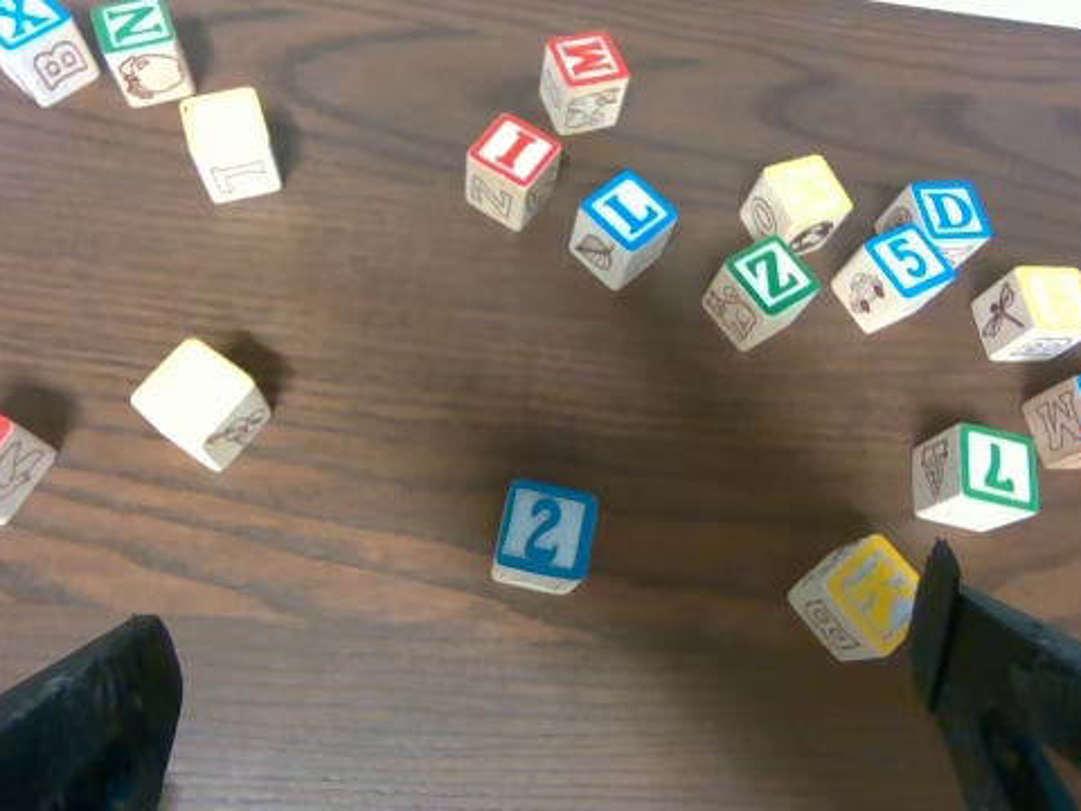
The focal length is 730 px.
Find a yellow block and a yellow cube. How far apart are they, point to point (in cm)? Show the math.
Yellow block: at (870, 584), depth: about 24.4 cm
Yellow cube: at (796, 206), depth: about 30.6 cm
Gap in the image plane: about 14.3 cm
Depth gap = 30.6 - 24.4 = 6.2 cm
Straight-line distance = sqrt(gap in the image plane^2 + depth gap^2) = sqrt(14.3^2 + 6.2^2) = 15.6 cm
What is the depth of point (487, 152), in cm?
29.8
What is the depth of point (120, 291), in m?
0.290
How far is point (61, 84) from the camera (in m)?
0.318
